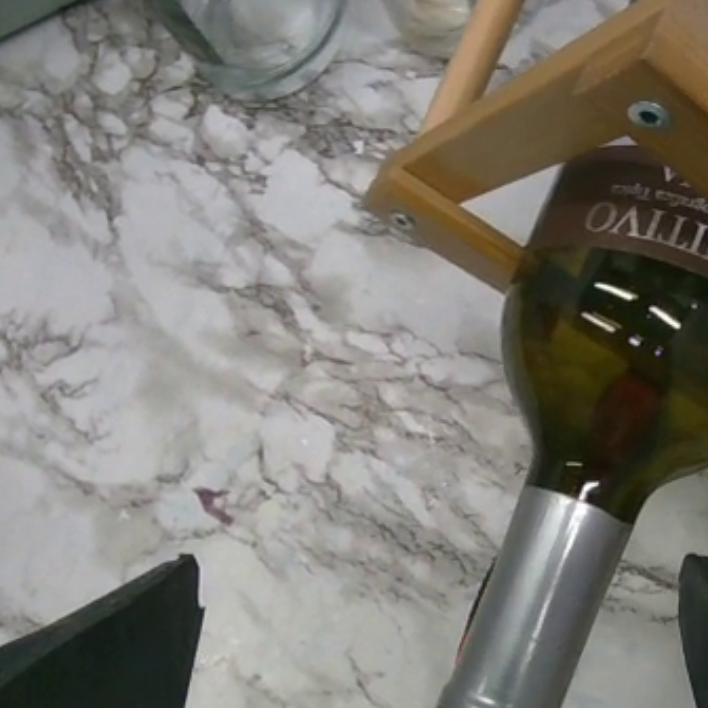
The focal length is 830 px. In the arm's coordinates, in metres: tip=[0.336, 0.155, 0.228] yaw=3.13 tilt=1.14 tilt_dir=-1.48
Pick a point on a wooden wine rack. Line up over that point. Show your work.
Wooden wine rack: at (656, 76)
Going straight down, the gripper lands at: (494, 607)
Error right in the image: about 0.045 m
Error up in the image: about 0.075 m
Image right, in the arm's axes = (cos(yaw), sin(yaw)) = (cos(3.13), sin(3.13)) = (-1.000, 0.012)
Image up, in the arm's axes = (-sin(yaw), cos(yaw)) = (-0.012, -1.000)
Move = error right * image right + error up * image up = 0.045 * (-1.000, 0.012) + 0.075 * (-0.012, -1.000) = (-0.046, -0.074) m
Goal = tip + move = (0.336, 0.155) + (-0.046, -0.074) = (0.290, 0.081) m
Distance to move = sqrt((-0.046)^2 + (-0.074)^2) = 0.087 m
Lined up already (within 0.02 m)? 0.087 >= 0.02, so no
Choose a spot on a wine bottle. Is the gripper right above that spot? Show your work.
Wine bottle: at (656, 323)
Going straight down, the gripper lands at: (494, 607)
Error right in the image: about 0.042 m
Error up in the image: about 0.058 m
Image right, in the arm's axes = (cos(yaw), sin(yaw)) = (cos(3.13), sin(3.13)) = (-1.000, 0.012)
Image up, in the arm's axes = (-sin(yaw), cos(yaw)) = (-0.012, -1.000)
Move = error right * image right + error up * image up = 0.042 * (-1.000, 0.012) + 0.058 * (-0.012, -1.000) = (-0.043, -0.057) m
Goal = tip + move = (0.336, 0.155) + (-0.043, -0.057) = (0.293, 0.098) m
Distance to move = sqrt((-0.043)^2 + (-0.057)^2) = 0.071 m
Lined up (within 0.02 m)? 0.071 >= 0.02, so no
